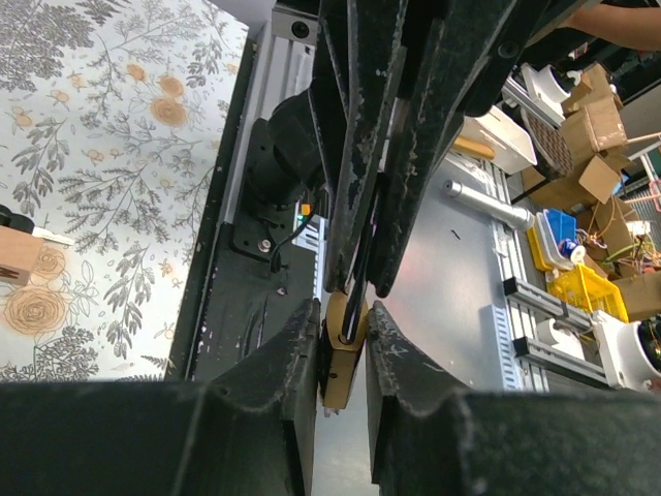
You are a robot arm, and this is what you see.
The photo places point <421, 334> at a depth of 598 mm.
The depth of point <335, 469> is 436 mm.
Of point <377, 328> and point <502, 117>, the camera is closer to point <377, 328>.
Going straight from point <131, 367> to point <100, 366> covers 23 mm.
Taking depth into account, point <335, 469> and point <502, 117> are 811 mm apart.
From the lens, point <131, 367> is about 373 mm away.
